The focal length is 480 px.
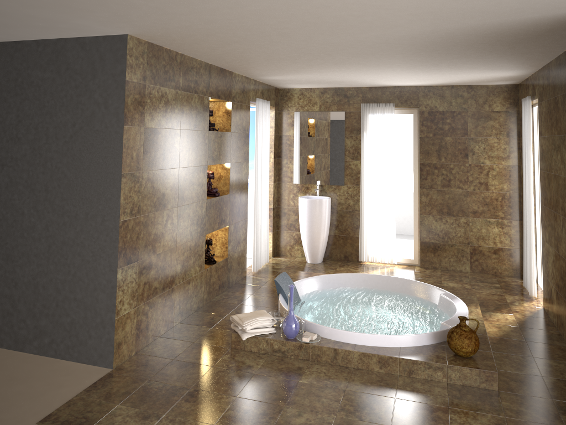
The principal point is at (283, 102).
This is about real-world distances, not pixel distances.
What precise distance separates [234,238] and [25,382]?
2.65 m

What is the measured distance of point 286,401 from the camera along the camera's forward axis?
3.12m

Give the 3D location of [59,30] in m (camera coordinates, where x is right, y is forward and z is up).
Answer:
(-1.69, 3.62, 0.55)

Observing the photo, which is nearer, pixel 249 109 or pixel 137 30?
pixel 137 30

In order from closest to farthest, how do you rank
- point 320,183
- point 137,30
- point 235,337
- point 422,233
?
point 137,30, point 235,337, point 422,233, point 320,183

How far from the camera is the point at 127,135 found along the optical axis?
12.1 feet

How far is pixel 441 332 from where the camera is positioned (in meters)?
3.80

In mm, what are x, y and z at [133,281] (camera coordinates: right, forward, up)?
(-1176, 3757, -1405)

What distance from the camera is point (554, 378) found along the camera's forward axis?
11.5 feet

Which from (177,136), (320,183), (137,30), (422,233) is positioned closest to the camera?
(137,30)

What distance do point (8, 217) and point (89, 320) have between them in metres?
1.10

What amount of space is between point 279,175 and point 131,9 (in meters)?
4.64

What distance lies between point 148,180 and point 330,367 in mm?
2031

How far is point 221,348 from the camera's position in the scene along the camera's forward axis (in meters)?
3.90

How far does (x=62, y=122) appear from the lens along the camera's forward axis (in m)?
3.83

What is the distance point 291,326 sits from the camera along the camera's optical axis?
12.4 feet

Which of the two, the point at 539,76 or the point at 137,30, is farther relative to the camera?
the point at 539,76

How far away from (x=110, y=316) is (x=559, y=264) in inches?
152

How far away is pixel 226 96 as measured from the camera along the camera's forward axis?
5465 millimetres

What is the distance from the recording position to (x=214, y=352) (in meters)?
3.81

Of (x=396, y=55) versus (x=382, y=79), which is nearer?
(x=396, y=55)

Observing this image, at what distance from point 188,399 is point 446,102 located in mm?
4912

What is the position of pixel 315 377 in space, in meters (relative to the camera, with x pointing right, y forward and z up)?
(0.23, 3.44, -1.98)
